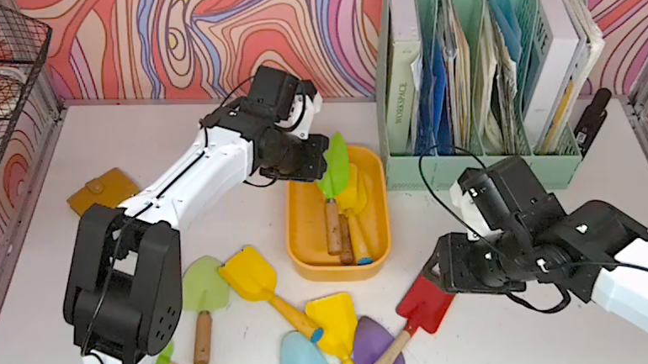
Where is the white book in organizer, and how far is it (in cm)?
(567, 68), 98.6 cm
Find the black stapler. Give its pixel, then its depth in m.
(594, 115), 1.171 m
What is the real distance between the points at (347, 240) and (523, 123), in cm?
37.5
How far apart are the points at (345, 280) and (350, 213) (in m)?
0.12
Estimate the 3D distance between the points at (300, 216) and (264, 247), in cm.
8.2
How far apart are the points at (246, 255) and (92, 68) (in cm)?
50.5
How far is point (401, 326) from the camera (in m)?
0.93
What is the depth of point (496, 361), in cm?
89.5
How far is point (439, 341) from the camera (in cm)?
92.1
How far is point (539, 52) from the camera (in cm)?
99.4
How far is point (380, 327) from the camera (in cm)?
91.9
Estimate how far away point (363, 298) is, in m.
0.96
